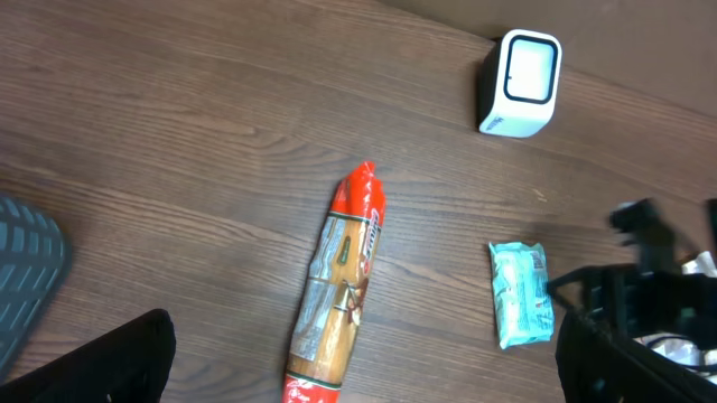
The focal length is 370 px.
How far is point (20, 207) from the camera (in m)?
0.332
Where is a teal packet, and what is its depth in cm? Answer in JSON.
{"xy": [521, 298], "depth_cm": 45.8}
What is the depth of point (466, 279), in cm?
47.7
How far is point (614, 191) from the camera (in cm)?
55.5
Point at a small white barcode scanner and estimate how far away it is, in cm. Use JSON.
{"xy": [521, 63], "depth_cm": 47.4}
